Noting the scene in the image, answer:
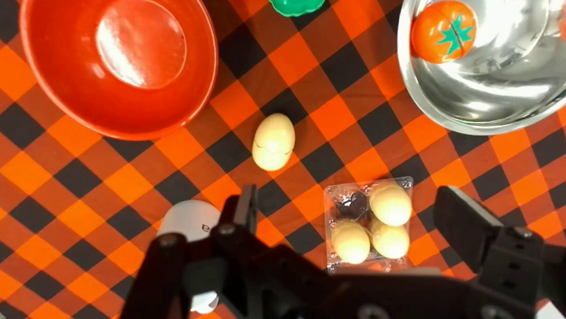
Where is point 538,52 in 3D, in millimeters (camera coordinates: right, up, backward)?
(251, 107, -321)

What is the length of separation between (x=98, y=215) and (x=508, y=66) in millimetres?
494

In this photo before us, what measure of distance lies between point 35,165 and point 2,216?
3.51 inches

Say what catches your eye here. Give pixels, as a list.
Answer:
- clear carton [347,200]

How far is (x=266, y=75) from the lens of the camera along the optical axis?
13.61 inches

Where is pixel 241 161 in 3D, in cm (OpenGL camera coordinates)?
(-5.2, -0.1, -38.4)

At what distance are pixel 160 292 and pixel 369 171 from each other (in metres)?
0.345

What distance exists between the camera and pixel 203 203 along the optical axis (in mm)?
400

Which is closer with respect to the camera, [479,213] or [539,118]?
[479,213]

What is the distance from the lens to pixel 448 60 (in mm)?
308

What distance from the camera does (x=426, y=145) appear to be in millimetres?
393

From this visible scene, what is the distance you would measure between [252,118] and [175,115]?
0.085m

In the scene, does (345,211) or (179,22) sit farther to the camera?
(345,211)

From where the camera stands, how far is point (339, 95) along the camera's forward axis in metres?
0.360

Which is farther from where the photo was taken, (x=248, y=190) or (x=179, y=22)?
(x=179, y=22)

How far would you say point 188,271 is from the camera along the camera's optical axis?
0.104 metres

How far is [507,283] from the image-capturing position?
0.085 m

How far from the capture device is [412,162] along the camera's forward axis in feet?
1.316
